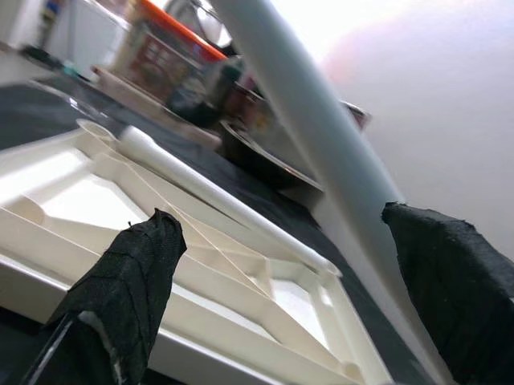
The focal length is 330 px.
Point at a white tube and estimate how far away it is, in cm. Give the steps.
Pixel: (261, 39)
Edge pixels: (326, 192), (381, 163)
Apparent size = √((381 - 326)² + (192 - 163)²) = 62 px
Real size ≈ 2.6 cm
Depth = focal length · real size / apparent size = 330 · 2.6 / 62 = 13.8 cm
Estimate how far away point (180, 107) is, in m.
1.113
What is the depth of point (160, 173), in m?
0.471
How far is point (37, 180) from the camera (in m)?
0.293
